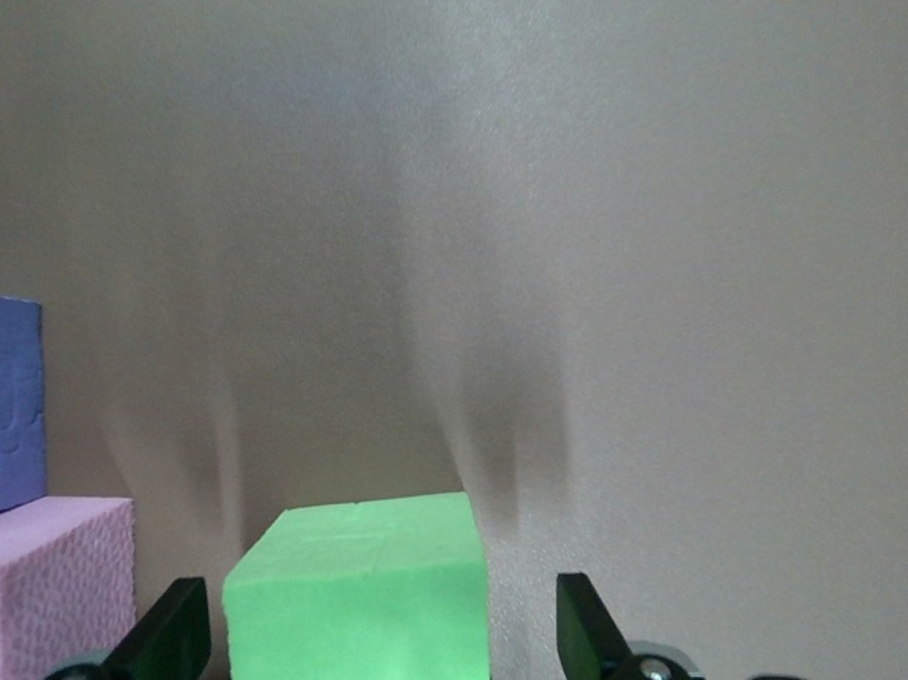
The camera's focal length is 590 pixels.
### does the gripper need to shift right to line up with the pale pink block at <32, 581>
nope

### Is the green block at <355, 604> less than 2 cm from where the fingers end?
nope

